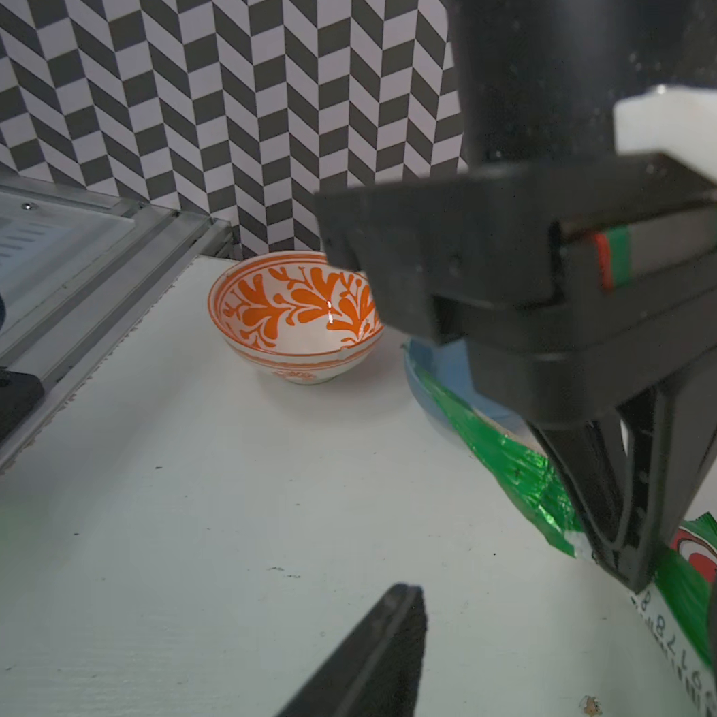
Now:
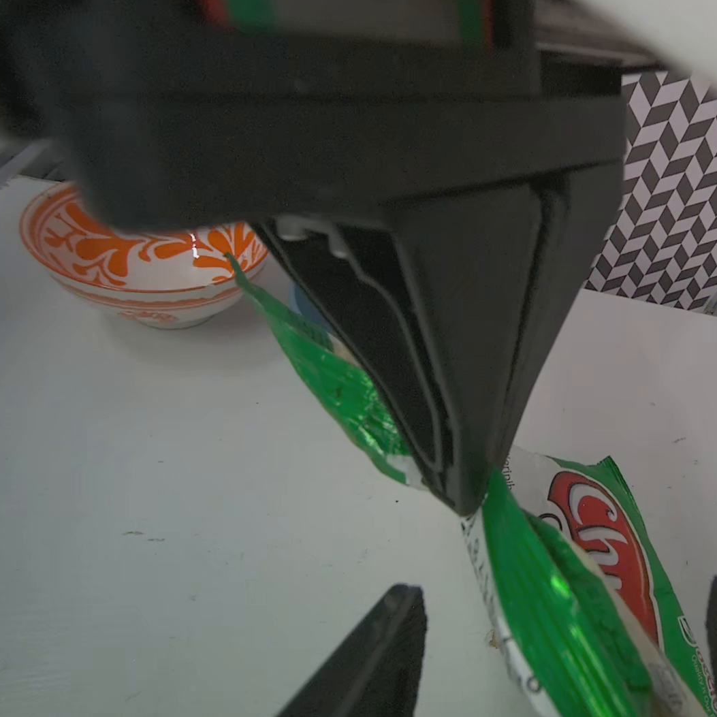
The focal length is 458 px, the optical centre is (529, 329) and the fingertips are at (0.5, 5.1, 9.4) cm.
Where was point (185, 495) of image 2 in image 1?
[316, 536]
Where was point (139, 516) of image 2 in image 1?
[279, 553]
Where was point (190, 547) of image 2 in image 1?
[319, 586]
